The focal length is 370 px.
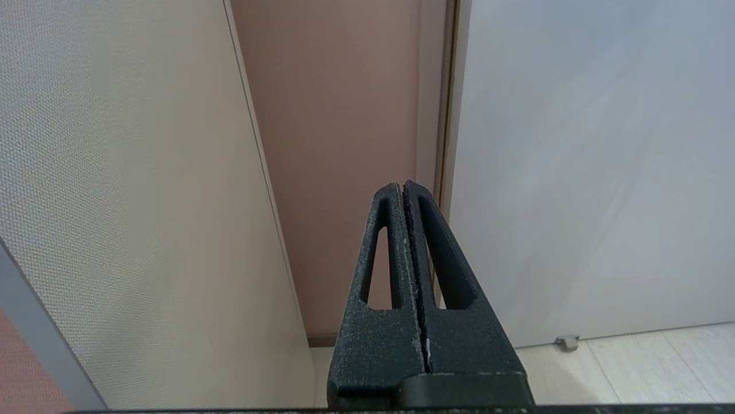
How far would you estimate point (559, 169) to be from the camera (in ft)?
1.960

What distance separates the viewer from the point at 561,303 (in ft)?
2.617

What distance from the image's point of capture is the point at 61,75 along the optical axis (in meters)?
0.178

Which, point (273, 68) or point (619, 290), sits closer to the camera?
point (273, 68)

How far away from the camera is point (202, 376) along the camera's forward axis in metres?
0.303

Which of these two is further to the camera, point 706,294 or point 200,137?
point 706,294

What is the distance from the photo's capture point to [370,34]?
1.806 feet

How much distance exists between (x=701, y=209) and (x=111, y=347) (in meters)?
0.873

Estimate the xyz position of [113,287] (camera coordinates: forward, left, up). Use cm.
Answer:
(20.5, 14.1, -4.1)

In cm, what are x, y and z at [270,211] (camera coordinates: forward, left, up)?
(56.5, 14.7, 0.2)

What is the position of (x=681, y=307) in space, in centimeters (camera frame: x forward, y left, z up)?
(82.9, -70.8, -21.4)

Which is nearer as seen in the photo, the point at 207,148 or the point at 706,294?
the point at 207,148

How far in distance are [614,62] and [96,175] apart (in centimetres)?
59.6

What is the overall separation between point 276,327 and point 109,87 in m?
0.412

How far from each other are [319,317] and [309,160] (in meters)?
0.433

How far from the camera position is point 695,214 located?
2.181ft

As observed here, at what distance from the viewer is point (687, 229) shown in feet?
2.247

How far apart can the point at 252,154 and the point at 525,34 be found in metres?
0.390

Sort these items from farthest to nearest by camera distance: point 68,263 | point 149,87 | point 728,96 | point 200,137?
point 728,96 > point 200,137 > point 149,87 > point 68,263

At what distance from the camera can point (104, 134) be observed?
0.677 feet

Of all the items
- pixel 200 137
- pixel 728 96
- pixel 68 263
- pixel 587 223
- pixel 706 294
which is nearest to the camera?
pixel 68 263

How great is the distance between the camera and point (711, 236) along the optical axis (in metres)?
0.700

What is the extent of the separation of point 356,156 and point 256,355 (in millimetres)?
369
